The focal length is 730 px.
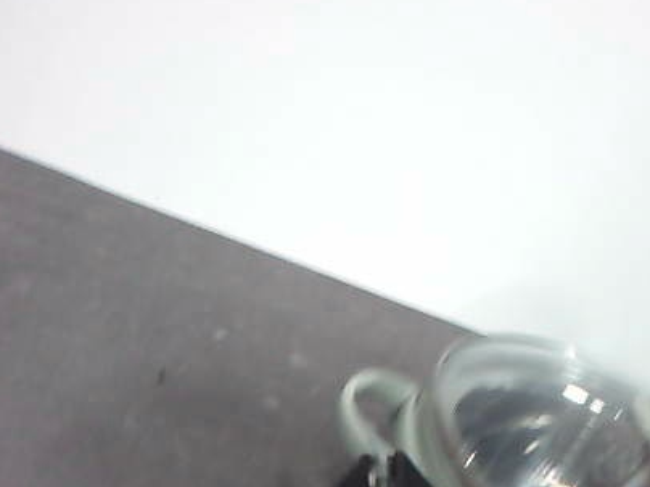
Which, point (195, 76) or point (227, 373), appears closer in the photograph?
point (227, 373)

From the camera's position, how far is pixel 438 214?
768 mm

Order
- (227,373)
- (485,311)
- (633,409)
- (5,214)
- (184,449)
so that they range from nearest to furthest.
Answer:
1. (633,409)
2. (184,449)
3. (227,373)
4. (5,214)
5. (485,311)

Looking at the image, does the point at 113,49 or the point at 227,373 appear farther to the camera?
the point at 113,49

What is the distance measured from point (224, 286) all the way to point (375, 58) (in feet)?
0.85

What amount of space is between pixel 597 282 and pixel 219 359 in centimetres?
46.0

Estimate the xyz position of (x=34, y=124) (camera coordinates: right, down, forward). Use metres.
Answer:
(-0.274, -0.111, 0.737)

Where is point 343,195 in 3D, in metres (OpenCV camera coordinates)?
(0.019, -0.050, 0.761)

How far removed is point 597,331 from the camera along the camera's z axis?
82.5 cm

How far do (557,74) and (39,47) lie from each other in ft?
1.59

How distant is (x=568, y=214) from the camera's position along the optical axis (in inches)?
30.20

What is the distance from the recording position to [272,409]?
1.694ft

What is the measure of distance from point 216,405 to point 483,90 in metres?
0.41

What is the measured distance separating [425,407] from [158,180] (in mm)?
505

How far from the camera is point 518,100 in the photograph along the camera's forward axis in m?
0.72

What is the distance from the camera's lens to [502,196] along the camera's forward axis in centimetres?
75.9

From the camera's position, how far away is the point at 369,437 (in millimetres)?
294

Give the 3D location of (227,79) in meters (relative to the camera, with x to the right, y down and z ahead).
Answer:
(-0.091, -0.154, 0.717)

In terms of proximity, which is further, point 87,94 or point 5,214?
point 87,94

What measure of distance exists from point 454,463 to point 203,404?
0.25m

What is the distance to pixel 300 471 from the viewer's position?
46.2 centimetres

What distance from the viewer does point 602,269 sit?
793 millimetres

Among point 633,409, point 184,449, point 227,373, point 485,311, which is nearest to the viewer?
point 633,409
